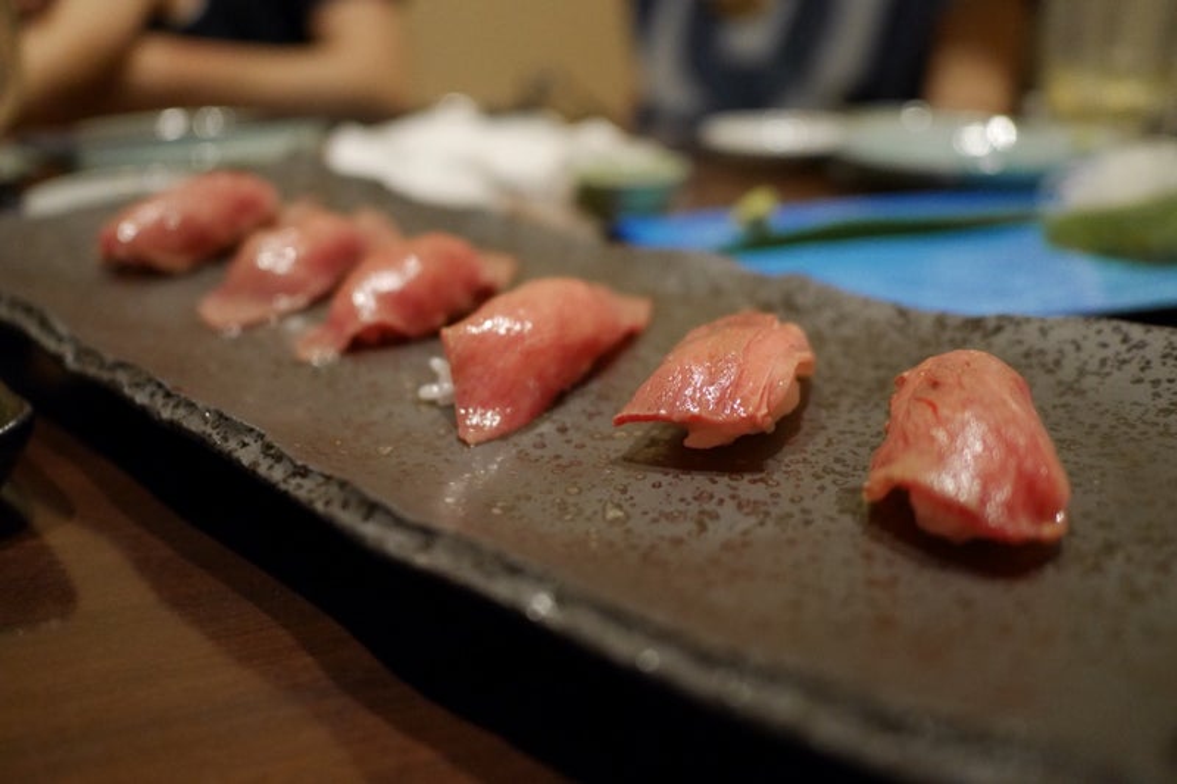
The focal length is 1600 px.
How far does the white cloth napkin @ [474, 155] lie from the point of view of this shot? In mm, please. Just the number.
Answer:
1002
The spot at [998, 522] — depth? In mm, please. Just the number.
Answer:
580
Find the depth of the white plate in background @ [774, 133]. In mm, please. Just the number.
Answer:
1152
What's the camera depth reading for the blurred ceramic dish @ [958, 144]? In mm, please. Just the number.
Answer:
1090
